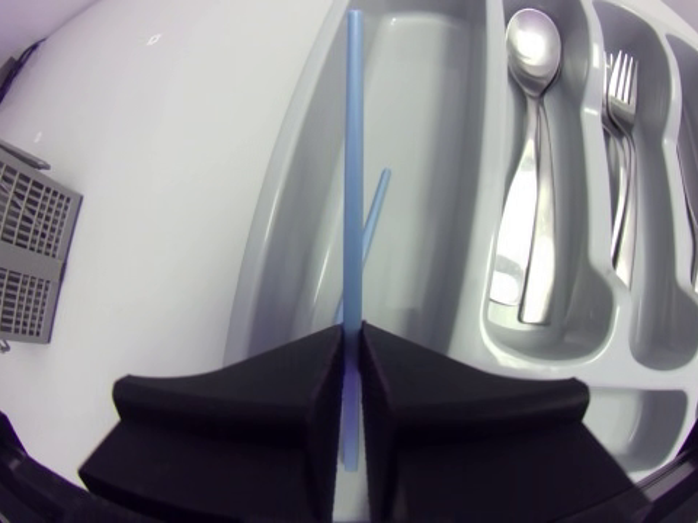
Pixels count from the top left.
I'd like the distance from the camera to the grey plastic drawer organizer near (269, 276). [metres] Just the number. 0.131
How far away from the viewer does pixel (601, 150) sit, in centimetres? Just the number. 13.1
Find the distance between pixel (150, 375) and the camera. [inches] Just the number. 6.9
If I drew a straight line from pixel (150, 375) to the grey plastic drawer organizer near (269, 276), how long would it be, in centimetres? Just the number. 12.5
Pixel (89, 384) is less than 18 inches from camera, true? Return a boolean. true
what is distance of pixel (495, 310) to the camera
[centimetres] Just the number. 14.8
